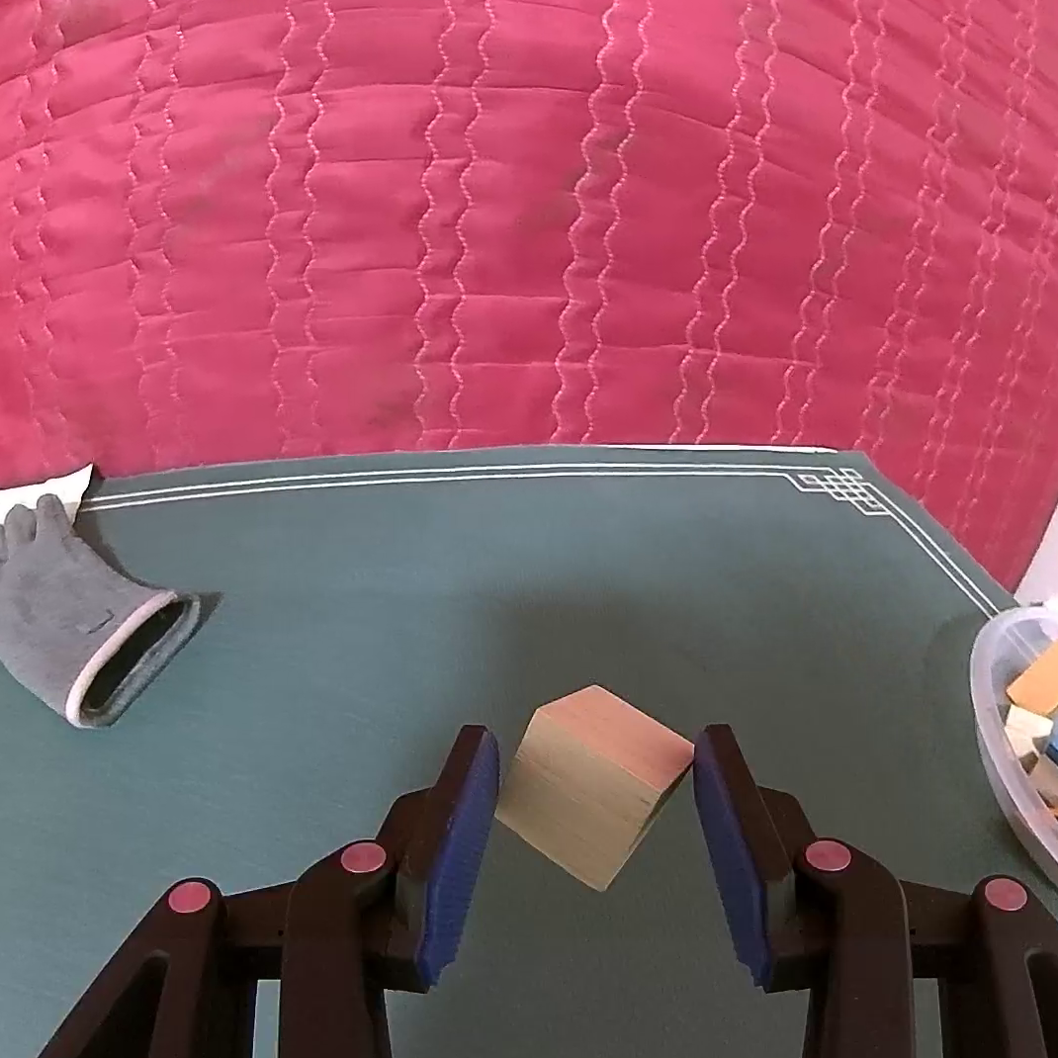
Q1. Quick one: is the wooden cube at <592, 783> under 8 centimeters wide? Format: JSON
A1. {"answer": true}

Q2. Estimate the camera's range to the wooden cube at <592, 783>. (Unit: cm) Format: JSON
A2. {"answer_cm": 11.0}

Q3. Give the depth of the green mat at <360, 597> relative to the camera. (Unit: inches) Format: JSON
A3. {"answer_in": 11.1}

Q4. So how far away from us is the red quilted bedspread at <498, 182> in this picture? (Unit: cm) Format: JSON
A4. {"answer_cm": 32.3}

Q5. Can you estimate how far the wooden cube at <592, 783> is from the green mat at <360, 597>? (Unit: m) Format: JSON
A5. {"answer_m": 0.210}

